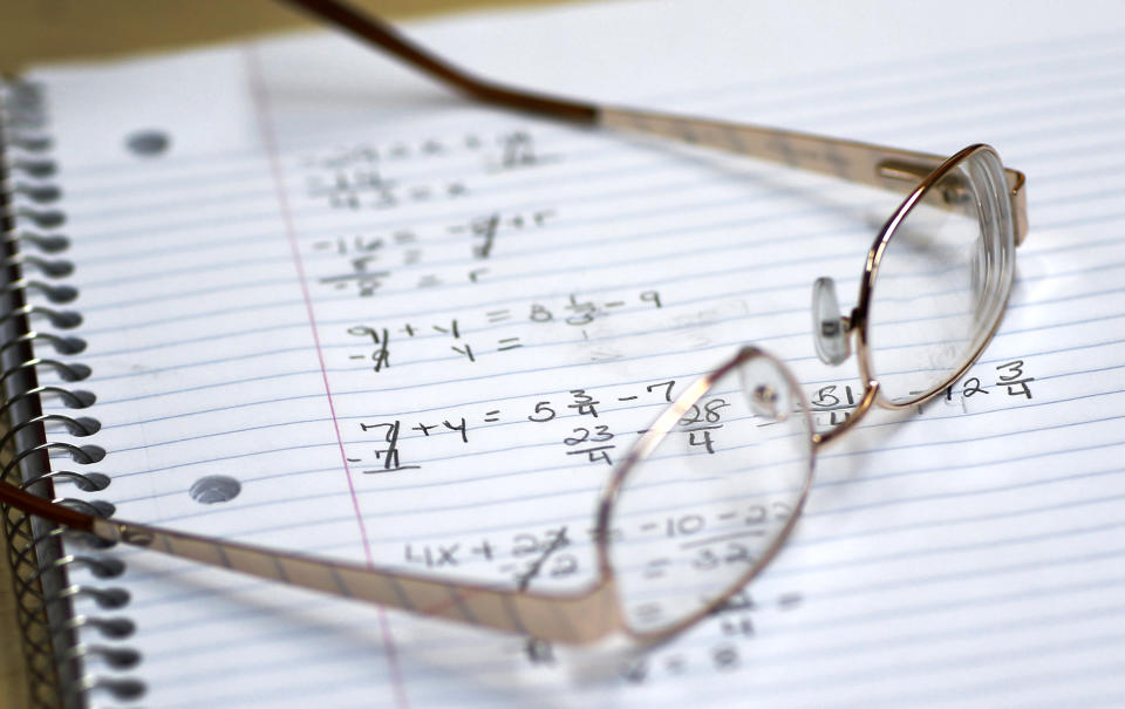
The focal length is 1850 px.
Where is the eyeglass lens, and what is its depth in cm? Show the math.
Pixel: (709, 498)
Opposite edges: (629, 627), (786, 379)
Apparent span = sqrt((786 - 629)^2 + (627 - 379)^2) = 294 px
True span ≈ 4.4 cm
Depth = focal length * true span / apparent span = 1850 * 4.4 / 294 = 27.7 cm
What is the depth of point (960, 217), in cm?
30.6
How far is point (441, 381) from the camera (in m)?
0.308
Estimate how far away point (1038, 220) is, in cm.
33.1
